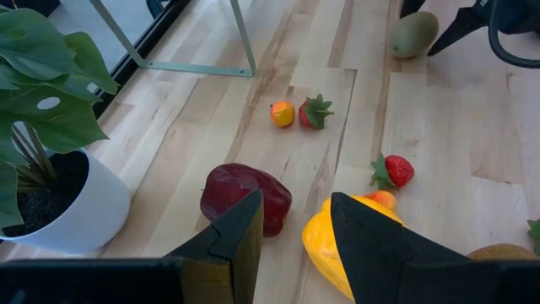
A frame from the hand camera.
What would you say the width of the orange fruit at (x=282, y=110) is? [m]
0.028 m

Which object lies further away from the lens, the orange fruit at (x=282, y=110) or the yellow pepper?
The orange fruit

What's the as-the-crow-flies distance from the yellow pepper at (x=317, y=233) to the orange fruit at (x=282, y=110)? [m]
0.164 m

